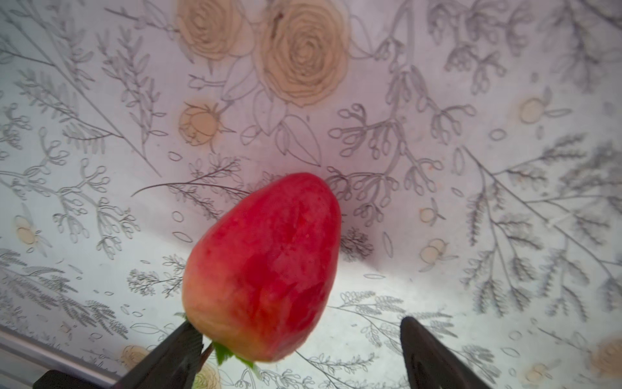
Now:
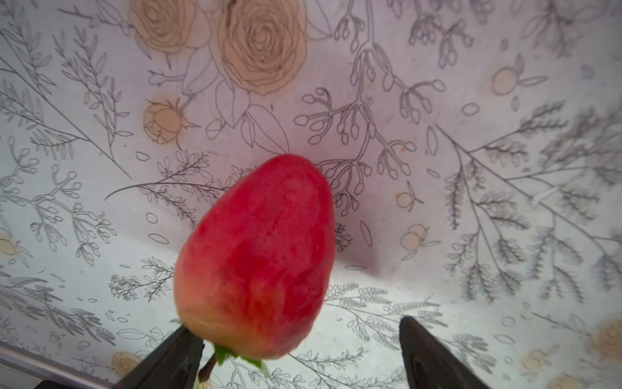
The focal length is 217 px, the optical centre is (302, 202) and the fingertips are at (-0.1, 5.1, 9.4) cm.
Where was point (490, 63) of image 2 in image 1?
[520, 93]
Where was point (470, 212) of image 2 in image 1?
[488, 231]
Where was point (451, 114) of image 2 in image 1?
[479, 138]
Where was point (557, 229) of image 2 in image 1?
[568, 252]
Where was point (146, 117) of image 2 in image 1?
[182, 119]
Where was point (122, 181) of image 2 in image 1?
[152, 179]
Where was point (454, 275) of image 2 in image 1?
[467, 289]
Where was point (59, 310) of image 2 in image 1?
[73, 301]
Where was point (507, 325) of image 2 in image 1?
[513, 339]
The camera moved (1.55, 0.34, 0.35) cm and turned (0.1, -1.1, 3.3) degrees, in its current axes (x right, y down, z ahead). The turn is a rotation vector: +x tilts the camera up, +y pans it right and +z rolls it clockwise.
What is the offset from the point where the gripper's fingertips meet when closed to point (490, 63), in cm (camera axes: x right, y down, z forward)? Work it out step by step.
Match in image 1: (520, 93)
Lens distortion: small
With the camera's turn undone = (520, 93) rotated by (-0.1, 1.1, -3.3) degrees = (522, 79)
Shift in x = 522 - 490 = 32 px
Pixels from centre = 522 - 302 = 220 px
Depth = (focal length · move right - pixels from centre · move ahead) / shift = (217 · 1.55 - 220 · 0.35) / 32 = (336.35 - 77) / 32 = 259.35 / 32 = 8.1 cm
Right of the camera ≈ 7.0 cm
Down from the camera ≈ -4.9 cm
Offset = (right, down, depth) - fingertips = (7.0, -4.9, 8.1) - (-0.1, 5.1, 9.4) = (7.1, -10.0, -1.3) cm
Between the fingers? no
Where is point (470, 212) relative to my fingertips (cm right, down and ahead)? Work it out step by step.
Match in image 1: (488, 231)
Lens distortion: small
With the camera's turn undone = (488, 231) rotated by (-0.1, 1.1, -3.3) degrees = (497, 221)
Shift in x = 497 - 470 = 27 px
Pixels from centre = 497 - 302 = 195 px
Depth = (focal length · move right - pixels from centre · move ahead) / shift = (217 · 1.55 - 195 · 0.35) / 27 = (336.35 - 68.25) / 27 = 268.1 / 27 = 9.9 cm
Right of the camera = (x - centre x) · depth / focal length = (470 - 302) · 9.9 / 217 = 7.7 cm
Down from the camera = (y - centre y) · depth / focal length = (212 - 202) · 9.9 / 217 = 0.5 cm
Offset = (right, down, depth) - fingertips = (7.7, 0.5, 9.9) - (-0.1, 5.1, 9.4) = (7.8, -4.6, 0.5) cm
Between the fingers? no
